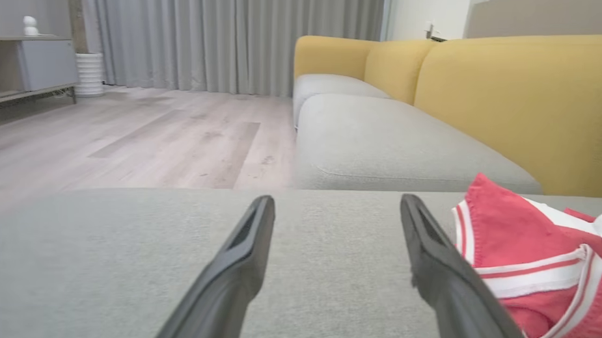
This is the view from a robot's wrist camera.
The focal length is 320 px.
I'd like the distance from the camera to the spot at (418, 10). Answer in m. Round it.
Roughly 2.45m
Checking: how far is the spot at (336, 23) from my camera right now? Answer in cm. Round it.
Roughly 353cm
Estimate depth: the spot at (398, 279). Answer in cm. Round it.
Roughly 27cm
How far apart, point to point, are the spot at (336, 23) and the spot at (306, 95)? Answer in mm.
Roughly 2103mm
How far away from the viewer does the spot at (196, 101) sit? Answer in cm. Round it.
Roughly 309cm
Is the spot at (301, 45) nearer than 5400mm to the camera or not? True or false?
True
